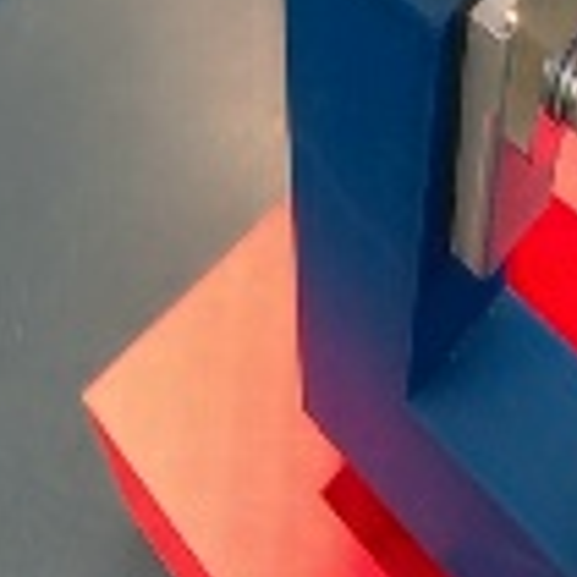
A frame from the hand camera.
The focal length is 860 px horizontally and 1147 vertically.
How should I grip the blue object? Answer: Gently, across one straight side
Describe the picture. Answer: A blue angular frame and a red, flat-sided object sit over a plain grey surface, with a shiny silvery piece at the upper right.
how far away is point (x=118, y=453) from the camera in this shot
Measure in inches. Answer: 9.3 inches
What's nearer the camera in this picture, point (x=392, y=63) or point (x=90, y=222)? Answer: point (x=392, y=63)
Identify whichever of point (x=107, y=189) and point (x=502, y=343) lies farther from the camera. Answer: point (x=107, y=189)
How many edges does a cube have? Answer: A cube has 12 edges.
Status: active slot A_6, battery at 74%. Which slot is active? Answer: The active slot is A_6.
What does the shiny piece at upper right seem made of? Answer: Silvery metal
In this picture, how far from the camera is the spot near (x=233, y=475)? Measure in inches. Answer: 8.7 inches
